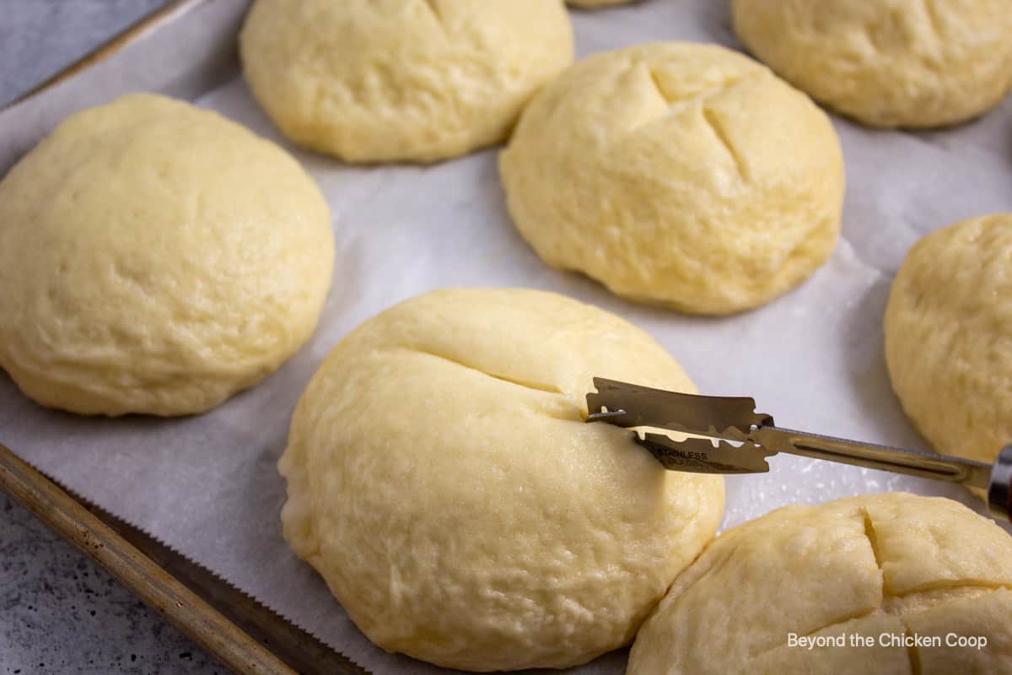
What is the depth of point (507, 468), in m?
0.37
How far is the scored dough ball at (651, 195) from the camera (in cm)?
43.5
